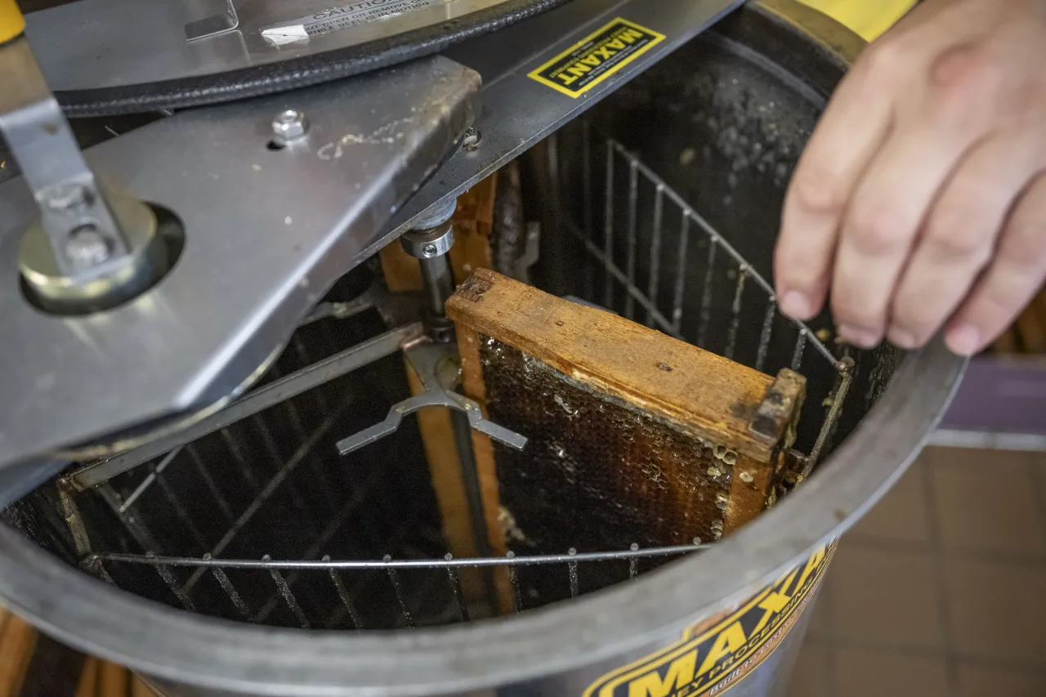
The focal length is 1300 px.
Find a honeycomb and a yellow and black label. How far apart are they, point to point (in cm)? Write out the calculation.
Honeycomb: at (592, 470), depth ≈ 65.1 cm
Yellow and black label: at (596, 58), depth ≈ 62.4 cm
Offset in the image plane ≈ 20.0 cm
Depth offset = 65.1 - 62.4 = 2.7 cm
Total distance = √(offset in the image plane² + depth offset²) = √(20.0² + 2.7²) = 20.2 cm
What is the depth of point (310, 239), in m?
0.47
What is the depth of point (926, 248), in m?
0.46
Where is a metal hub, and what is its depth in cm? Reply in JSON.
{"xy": [96, 253], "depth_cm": 45.0}
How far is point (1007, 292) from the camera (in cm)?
45.9
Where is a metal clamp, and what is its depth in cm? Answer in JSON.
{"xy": [434, 395], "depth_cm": 65.8}
